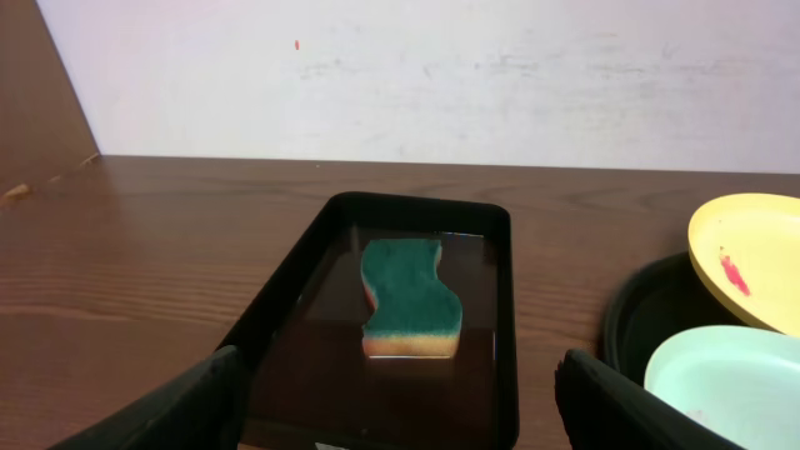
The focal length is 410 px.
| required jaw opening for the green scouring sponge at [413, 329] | 69 mm |
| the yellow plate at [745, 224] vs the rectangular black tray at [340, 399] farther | the yellow plate |
